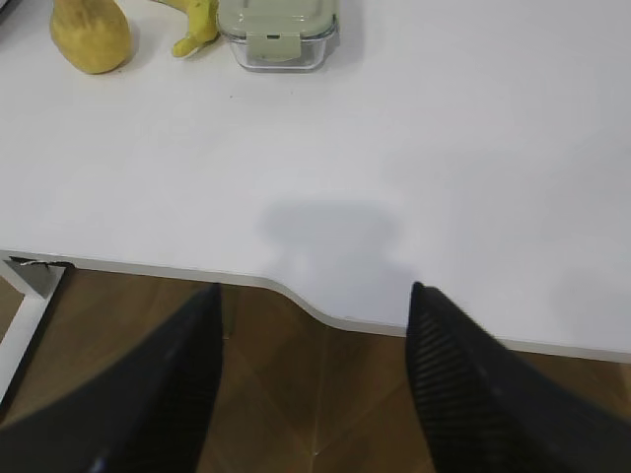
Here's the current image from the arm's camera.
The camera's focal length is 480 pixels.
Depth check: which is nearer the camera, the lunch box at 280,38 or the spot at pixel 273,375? lunch box at 280,38
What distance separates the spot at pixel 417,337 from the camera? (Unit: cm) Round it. 11
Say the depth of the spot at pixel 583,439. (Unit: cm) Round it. 6
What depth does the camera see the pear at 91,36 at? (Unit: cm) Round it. 43
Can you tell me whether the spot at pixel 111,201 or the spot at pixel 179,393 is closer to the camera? spot at pixel 179,393
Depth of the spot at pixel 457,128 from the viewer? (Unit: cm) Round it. 43
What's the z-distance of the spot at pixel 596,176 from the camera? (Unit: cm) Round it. 39
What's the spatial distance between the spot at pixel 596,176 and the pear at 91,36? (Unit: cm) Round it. 44
